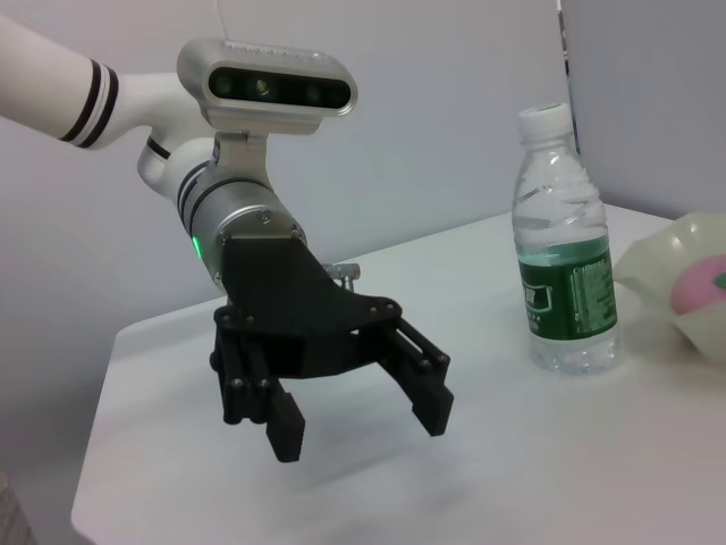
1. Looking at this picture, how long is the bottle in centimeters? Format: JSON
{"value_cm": 17.6}
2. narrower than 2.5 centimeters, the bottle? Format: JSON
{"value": false}
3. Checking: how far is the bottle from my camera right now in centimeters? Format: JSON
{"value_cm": 43.1}
